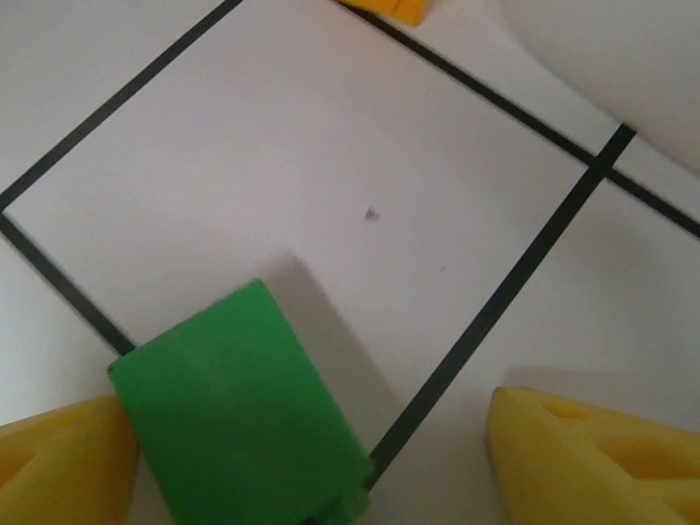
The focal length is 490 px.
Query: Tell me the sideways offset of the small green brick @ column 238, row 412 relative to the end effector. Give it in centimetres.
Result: left: 1.2cm
